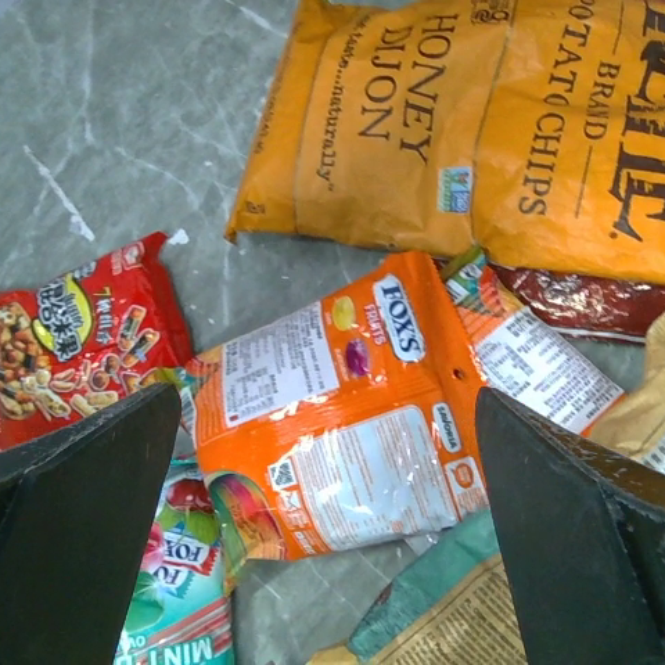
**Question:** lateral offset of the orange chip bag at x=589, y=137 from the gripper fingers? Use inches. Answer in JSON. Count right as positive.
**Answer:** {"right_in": 4.6}

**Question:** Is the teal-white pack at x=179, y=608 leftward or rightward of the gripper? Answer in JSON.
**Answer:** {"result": "left"}

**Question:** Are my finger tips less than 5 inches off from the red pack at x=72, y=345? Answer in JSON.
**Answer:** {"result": false}

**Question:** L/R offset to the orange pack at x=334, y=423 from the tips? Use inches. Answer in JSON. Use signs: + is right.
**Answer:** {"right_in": -0.3}

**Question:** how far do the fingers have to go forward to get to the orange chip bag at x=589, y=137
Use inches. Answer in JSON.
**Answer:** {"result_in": 6.4}

